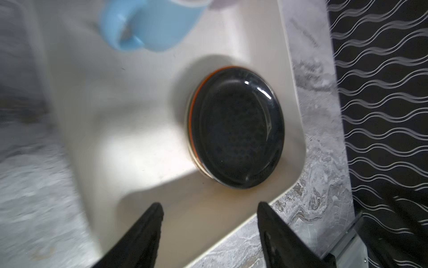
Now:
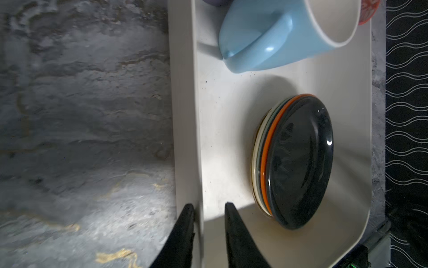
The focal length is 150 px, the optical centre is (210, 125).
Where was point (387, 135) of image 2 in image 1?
[347, 134]
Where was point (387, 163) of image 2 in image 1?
[351, 161]
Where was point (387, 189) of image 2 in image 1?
[353, 188]
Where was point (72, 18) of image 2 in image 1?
out of view
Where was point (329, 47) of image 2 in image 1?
moved
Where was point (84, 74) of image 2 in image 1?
out of view
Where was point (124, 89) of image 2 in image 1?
out of view
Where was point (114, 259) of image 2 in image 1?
out of view
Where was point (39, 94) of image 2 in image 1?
out of view
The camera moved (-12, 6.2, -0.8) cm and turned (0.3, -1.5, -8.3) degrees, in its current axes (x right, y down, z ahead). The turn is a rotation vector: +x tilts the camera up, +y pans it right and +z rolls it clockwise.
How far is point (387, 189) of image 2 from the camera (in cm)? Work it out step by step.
Match in image 1: (353, 188)
Lens distortion: small
With the camera's turn undone = (353, 188) rotated by (-0.3, 1.5, 8.3) degrees = (350, 211)
Disparity in x = 350 - 387 = -37 px
Pixels from centre = 350 - 210 = 140 px
Depth = (focal length × move right - pixels from centre × move ahead) / disparity = (150 × (-12) - 140 × (-0.8)) / (-37) = (-1800 - (-112)) / (-37) = -1688 / (-37) = 45.6 cm
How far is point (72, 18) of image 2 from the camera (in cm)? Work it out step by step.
Match in image 1: out of view, so can't triangulate
Depth by eye ≈ 11.9 cm
